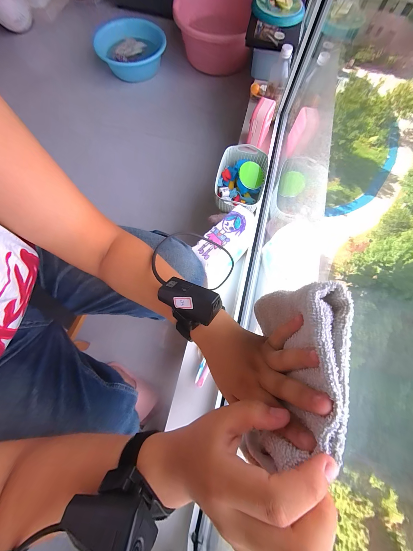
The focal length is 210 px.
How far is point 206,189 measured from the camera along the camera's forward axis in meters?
1.28

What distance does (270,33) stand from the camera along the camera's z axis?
690 mm

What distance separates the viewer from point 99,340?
0.81 m

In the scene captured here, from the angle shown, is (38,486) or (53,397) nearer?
(38,486)

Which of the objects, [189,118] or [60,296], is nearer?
[60,296]

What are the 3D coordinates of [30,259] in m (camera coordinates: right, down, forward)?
(-0.226, -0.021, 0.266)

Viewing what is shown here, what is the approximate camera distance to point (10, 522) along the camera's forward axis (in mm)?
191

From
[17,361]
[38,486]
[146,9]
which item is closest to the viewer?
[38,486]

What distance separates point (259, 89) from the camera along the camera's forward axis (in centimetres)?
81.5

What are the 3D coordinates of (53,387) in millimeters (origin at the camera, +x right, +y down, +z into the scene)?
(-246, 179, 333)

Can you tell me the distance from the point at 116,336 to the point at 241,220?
68.6 centimetres

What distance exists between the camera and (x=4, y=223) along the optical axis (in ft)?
0.70

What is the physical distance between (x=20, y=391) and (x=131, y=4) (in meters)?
1.79

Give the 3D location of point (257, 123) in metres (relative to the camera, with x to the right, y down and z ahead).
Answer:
(0.166, -0.495, 0.674)

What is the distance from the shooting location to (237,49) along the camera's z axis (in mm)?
887

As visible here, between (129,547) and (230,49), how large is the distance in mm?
1385

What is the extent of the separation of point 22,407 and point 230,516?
346 mm

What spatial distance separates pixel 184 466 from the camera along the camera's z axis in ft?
0.54

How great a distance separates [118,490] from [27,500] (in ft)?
0.39

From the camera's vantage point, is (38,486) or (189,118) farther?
(189,118)

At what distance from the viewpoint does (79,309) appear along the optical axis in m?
0.42

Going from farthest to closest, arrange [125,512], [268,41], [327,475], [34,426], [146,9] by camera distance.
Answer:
[146,9] → [268,41] → [34,426] → [125,512] → [327,475]

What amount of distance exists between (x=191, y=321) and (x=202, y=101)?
1.27 m
